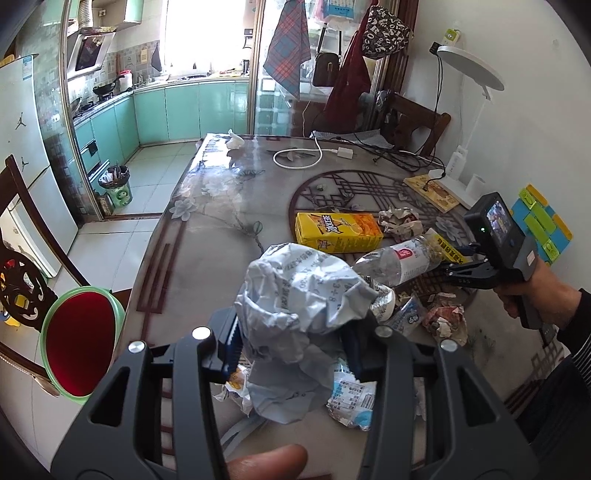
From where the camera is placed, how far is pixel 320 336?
0.082 meters

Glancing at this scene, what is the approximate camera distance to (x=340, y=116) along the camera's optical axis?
1048 mm

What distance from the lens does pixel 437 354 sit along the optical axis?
58 millimetres

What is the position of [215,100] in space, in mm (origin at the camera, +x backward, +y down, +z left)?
(-2107, -1447, 879)

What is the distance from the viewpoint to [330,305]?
0.079 meters

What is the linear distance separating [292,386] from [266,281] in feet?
0.167

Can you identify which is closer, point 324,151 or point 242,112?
point 324,151

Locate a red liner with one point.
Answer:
(79, 332)

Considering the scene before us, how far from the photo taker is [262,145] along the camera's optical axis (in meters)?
0.625

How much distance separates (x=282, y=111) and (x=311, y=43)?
415 millimetres

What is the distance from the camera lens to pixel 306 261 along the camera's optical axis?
3.75 inches

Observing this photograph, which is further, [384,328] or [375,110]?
[375,110]

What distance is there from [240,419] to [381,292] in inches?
8.56

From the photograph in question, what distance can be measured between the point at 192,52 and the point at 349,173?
2.879 m

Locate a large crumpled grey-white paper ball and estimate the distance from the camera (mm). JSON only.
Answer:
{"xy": [299, 314], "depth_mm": 78}

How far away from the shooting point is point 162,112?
203.3cm

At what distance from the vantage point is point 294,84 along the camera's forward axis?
928mm

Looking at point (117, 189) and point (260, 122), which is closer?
point (260, 122)

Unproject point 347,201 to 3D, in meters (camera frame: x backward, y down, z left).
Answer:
(-0.467, -0.065, -0.112)
